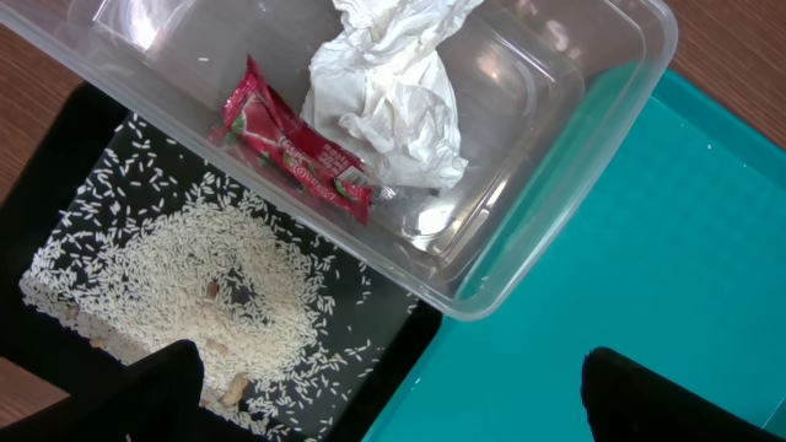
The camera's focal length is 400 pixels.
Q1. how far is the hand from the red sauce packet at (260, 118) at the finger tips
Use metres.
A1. 0.203 m

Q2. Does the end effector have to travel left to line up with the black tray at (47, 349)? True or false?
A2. true

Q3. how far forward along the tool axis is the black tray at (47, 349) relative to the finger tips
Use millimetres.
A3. 144 mm

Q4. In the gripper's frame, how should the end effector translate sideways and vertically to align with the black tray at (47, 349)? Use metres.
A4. left 0.251 m, down 0.136 m

